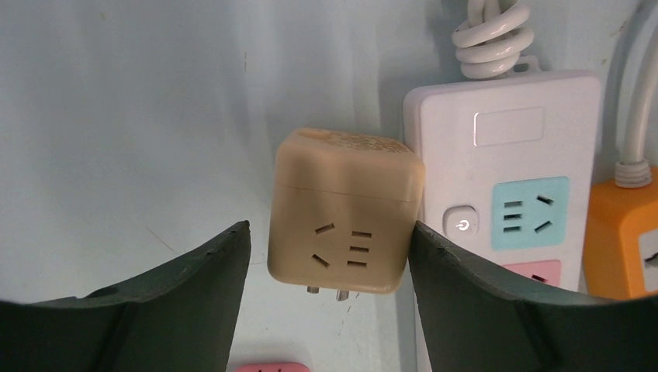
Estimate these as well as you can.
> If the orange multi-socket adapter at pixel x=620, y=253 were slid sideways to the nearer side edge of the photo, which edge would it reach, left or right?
right
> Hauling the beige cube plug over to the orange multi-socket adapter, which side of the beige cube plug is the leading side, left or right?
right
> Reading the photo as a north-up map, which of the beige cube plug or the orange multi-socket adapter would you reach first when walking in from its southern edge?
the orange multi-socket adapter
